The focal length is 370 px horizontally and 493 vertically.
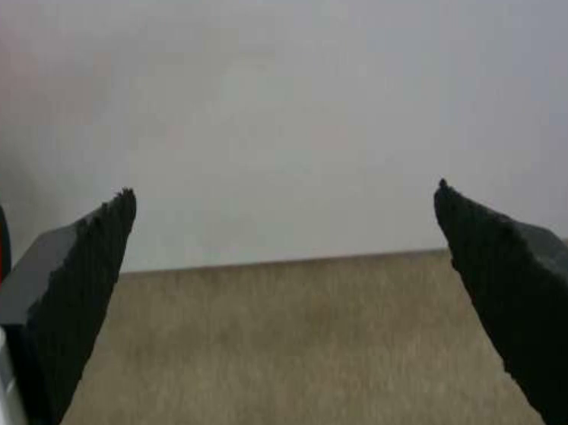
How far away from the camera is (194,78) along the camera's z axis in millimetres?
414

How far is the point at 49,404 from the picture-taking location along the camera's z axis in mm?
74

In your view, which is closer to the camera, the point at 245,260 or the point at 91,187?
the point at 91,187

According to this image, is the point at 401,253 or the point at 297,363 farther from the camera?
the point at 401,253

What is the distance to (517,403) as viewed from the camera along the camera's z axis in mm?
585

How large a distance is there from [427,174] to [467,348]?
9.00 inches

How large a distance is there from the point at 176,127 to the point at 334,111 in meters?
0.199

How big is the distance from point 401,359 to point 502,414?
15.1cm

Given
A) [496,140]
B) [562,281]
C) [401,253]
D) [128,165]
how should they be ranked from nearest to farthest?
[562,281] → [128,165] → [496,140] → [401,253]

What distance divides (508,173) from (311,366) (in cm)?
38.5

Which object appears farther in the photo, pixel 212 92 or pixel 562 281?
pixel 212 92

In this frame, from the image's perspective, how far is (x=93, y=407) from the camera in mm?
504

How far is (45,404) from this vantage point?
0.241 ft

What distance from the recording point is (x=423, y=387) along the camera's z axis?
579mm

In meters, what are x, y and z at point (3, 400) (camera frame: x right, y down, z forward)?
(-0.047, 0.024, 0.059)

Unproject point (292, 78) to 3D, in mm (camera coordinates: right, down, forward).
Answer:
(9, -119, 437)

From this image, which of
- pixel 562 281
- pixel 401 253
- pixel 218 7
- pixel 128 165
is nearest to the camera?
pixel 562 281

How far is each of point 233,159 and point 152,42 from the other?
0.156 meters

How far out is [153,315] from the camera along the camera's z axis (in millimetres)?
588

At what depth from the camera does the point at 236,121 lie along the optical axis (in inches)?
17.98

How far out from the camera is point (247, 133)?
47.2cm

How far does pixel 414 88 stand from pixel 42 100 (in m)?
0.444

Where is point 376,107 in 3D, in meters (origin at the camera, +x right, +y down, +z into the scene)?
(0.117, -0.102, 0.484)
